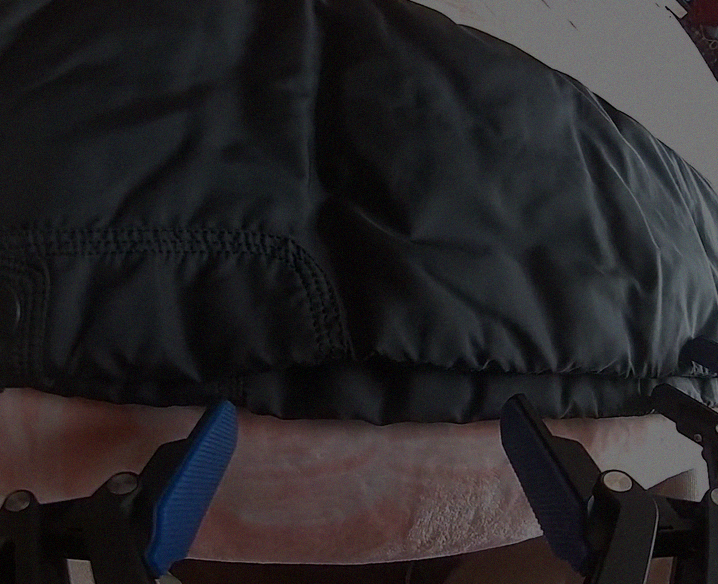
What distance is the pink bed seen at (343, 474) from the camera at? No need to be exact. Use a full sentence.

The camera is separated from the pink bed seen at (343, 474) by 138 millimeters.

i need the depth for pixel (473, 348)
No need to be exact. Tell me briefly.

The picture puts pixel (473, 348) at a depth of 140 millimeters.

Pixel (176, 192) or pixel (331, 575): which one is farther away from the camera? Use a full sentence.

Checking pixel (176, 192) against pixel (331, 575), the farther from the camera turns out to be pixel (331, 575).

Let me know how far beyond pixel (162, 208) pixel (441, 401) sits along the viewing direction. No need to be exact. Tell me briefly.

The extra depth of pixel (441, 401) over pixel (162, 208) is 24 millimeters.

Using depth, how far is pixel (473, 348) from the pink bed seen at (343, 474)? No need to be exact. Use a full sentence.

The distance from pixel (473, 348) to the pink bed seen at (343, 474) is 66 millimeters.

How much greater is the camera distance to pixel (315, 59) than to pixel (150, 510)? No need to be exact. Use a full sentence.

Taking pixel (150, 510) as the reference, pixel (315, 59) is farther away by 93 millimeters.

